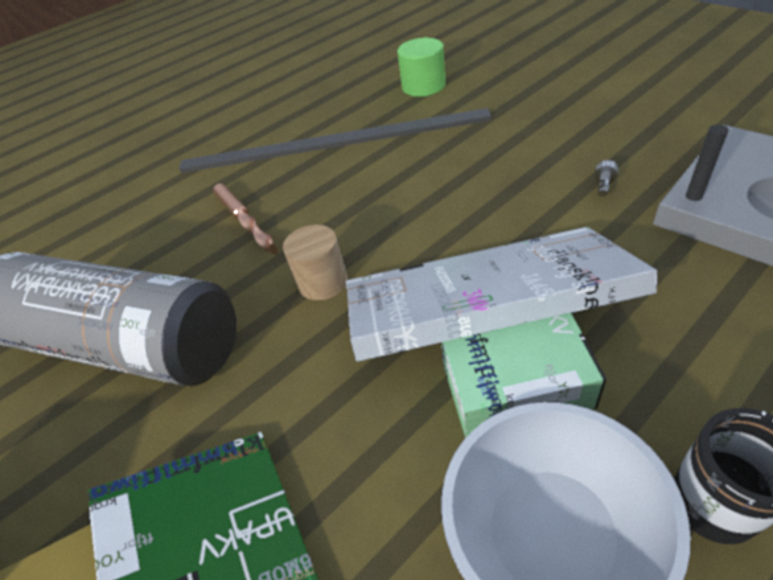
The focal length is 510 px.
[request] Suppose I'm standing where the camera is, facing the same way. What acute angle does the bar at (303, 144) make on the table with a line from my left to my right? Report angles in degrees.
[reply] 5
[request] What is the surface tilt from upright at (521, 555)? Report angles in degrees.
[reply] 90
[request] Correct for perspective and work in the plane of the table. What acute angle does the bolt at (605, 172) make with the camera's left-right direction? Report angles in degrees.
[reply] 69
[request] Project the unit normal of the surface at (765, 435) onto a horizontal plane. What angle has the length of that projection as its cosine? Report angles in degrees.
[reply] 1
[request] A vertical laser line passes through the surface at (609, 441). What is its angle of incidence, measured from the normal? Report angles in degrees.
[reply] 77
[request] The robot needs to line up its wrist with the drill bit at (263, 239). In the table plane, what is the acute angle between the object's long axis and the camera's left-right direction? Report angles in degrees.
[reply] 55
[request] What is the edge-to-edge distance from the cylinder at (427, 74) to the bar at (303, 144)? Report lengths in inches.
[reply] 1.8
